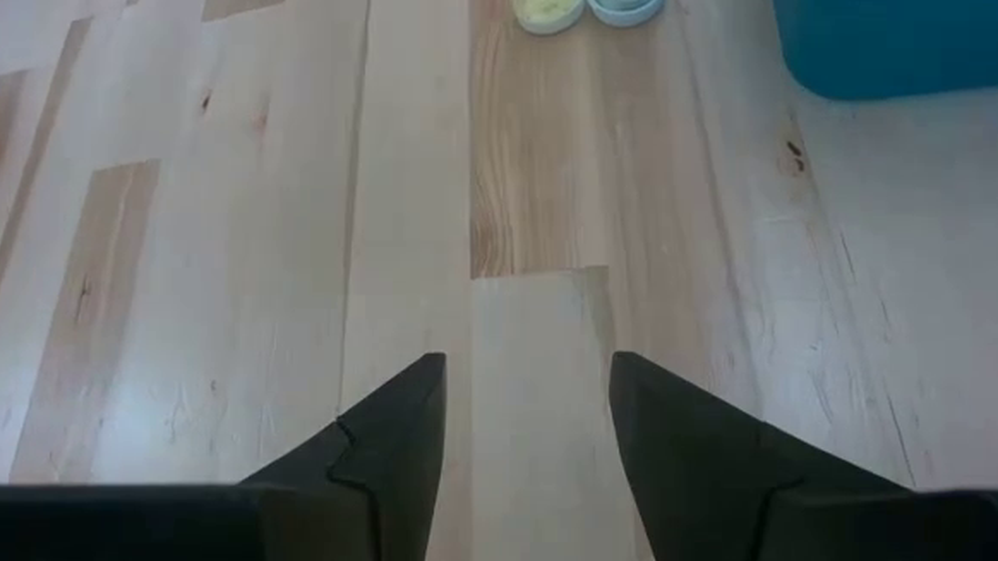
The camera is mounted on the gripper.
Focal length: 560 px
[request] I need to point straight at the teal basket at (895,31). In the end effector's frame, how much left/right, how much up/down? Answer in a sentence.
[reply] To line the gripper up with the teal basket at (895,31) in its own frame, it should move 9.5 cm to the right and 6.5 cm up.
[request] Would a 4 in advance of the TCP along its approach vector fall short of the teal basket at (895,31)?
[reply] no
